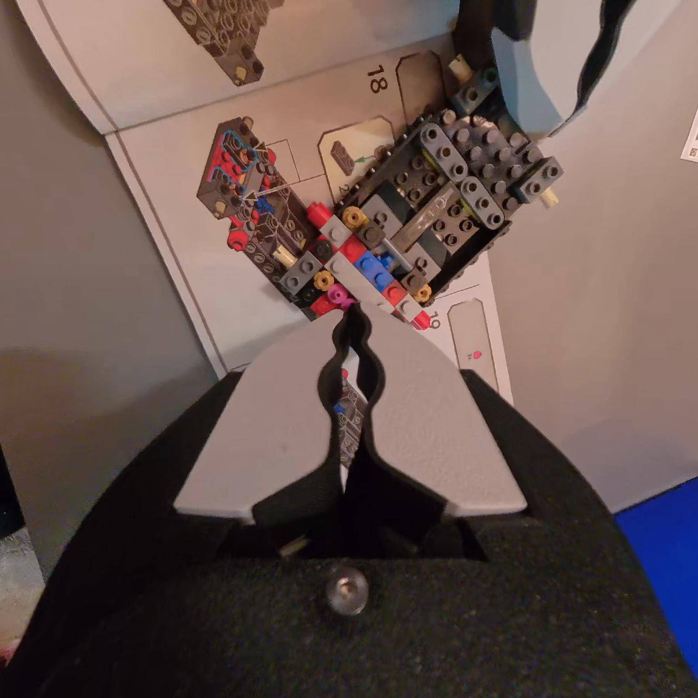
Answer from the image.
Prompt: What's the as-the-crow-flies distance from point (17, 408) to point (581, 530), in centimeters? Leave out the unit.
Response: 19.6

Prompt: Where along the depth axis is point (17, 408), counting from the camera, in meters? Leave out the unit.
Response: 0.152

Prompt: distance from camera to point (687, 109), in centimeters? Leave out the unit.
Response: 15.2

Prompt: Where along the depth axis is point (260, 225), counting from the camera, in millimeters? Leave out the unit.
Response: 141

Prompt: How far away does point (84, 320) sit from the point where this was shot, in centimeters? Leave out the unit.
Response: 14.5

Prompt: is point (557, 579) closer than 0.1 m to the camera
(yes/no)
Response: yes

